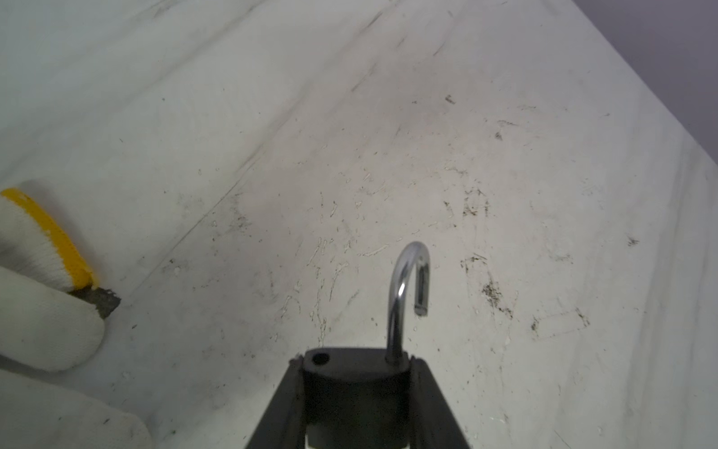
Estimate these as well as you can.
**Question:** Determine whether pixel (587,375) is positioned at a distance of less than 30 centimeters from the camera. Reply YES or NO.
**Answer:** YES

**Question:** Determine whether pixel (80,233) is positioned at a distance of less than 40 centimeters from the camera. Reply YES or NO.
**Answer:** YES

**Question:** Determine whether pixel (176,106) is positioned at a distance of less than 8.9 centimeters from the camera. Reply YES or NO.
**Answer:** NO

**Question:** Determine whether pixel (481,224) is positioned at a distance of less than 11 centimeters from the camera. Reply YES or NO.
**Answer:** NO

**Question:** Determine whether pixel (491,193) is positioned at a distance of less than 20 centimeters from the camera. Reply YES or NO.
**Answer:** NO

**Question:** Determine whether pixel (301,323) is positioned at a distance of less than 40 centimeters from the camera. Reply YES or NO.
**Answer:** YES

